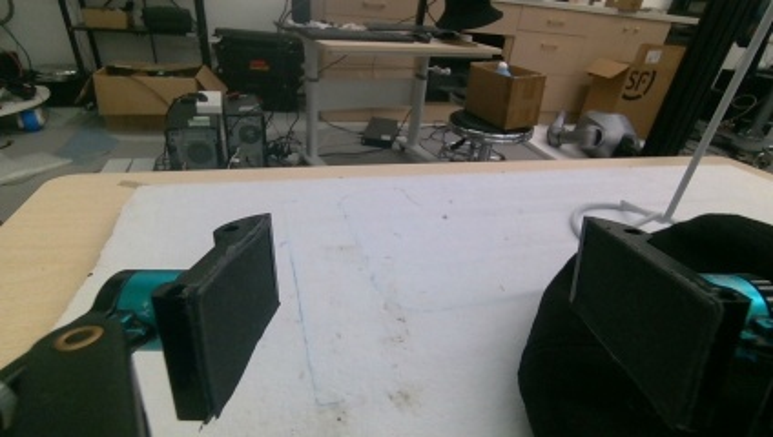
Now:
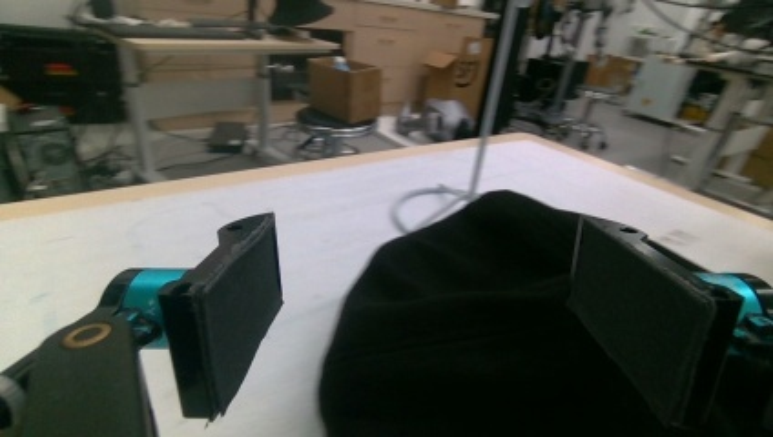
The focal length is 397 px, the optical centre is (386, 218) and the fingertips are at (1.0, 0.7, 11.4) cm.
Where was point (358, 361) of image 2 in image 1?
[570, 351]
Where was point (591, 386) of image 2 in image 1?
out of view
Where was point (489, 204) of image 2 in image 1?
[711, 226]
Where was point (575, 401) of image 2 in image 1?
out of view
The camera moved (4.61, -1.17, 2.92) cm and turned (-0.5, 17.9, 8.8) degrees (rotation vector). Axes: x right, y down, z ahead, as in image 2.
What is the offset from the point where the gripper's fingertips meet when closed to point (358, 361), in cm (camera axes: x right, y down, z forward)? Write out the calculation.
In image 1: (570, 351)
Lens distortion: small
Corrected for the turn = (570, 351) rotated by (0.5, -17.9, -8.8) degrees = (450, 317)
Disparity in x = 450 - 358 = 92 px
Pixels from centre = 450 - 386 = 64 px
Depth = (focal length · move right - pixels from centre · move ahead) / disparity = (397 · 4.61 - 64 · 2.92) / 92 = (1830.17 - 186.88) / 92 = 1643.29 / 92 = 17.9 cm
Right of the camera = (x - centre x) · depth / focal length = (358 - 386) · 17.9 / 397 = -1.3 cm
Down from the camera = (y - centre y) · depth / focal length = (361 - 218) · 17.9 / 397 = 6.4 cm
Offset = (right, down, depth) - fingertips = (-1.3, 6.4, 17.9) - (1.0, 0.7, 11.4) = (-2.3, 5.7, 6.5) cm
Between the fingers? no
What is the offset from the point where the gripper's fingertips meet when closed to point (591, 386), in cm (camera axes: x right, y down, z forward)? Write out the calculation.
In image 1: out of view, so can't triangulate
Depth by eye ≈ 15.1 cm
Right of the camera ≈ 7.9 cm
Down from the camera ≈ 6.5 cm
Offset = (right, down, depth) - fingertips = (7.9, 6.5, 15.1) - (1.0, 0.7, 11.4) = (6.9, 5.8, 3.7) cm
Between the fingers? no
